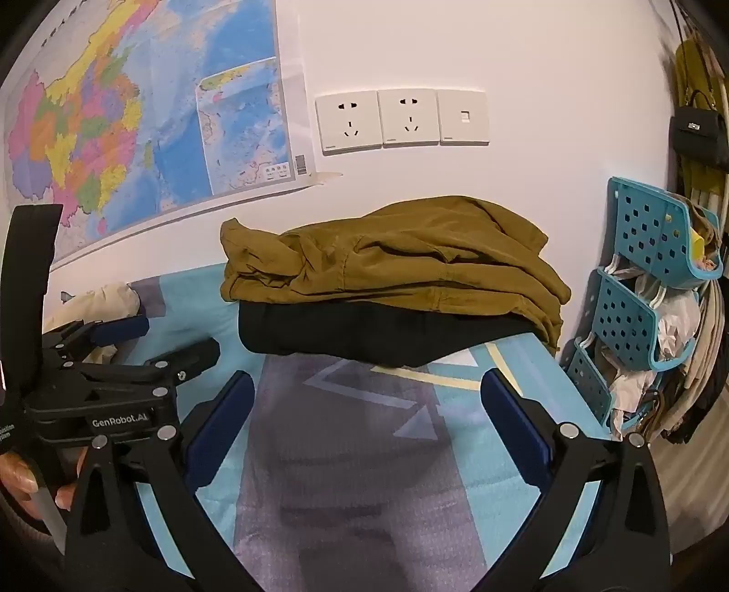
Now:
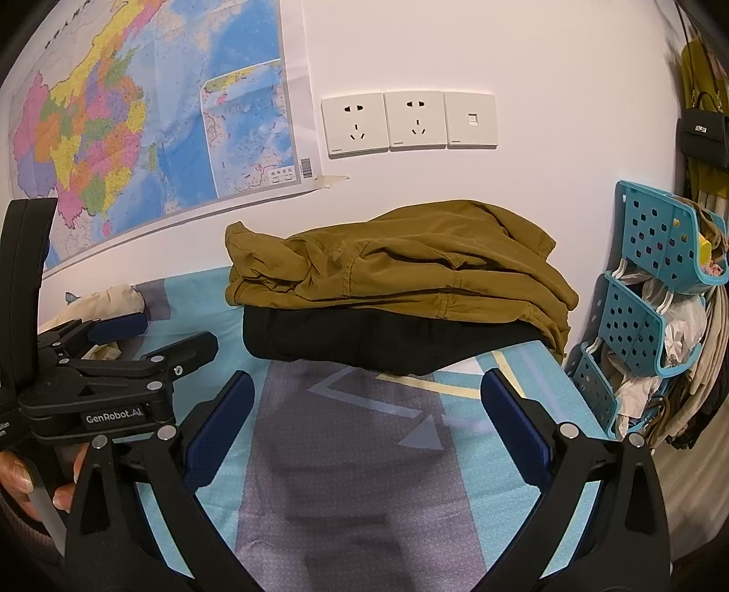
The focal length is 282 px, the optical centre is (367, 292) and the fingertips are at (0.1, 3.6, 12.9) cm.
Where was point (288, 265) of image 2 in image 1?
[283, 260]
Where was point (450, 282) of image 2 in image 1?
[443, 275]
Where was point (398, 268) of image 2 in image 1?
[391, 262]
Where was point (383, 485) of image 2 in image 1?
[379, 476]
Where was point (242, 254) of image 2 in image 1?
[237, 250]
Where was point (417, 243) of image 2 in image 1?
[410, 237]
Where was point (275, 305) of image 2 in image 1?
[270, 300]
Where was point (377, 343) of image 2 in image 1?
[371, 336]
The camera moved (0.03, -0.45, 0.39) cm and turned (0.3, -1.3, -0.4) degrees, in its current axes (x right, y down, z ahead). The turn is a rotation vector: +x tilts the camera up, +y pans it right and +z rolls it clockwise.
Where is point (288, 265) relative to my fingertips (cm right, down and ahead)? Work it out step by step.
In image 1: (283, 260)
Lens distortion: small
Without the rotation = (283, 260) rotated by (-0.3, 1.3, 0.4) degrees = (290, 261)
Parallax in y = 261 - 265 = -4 px, too small to triangulate
Depth by eye ≈ 30.2 cm
Right of the camera ≈ -8.7 cm
Down from the camera ≈ -3.0 cm
Offset = (right, down, depth) - fingertips = (-8.7, -3.0, 30.2) - (0.1, 3.6, 12.9) = (-8.8, -6.6, 17.3) cm
If I closed now, would that point be between the fingertips? no
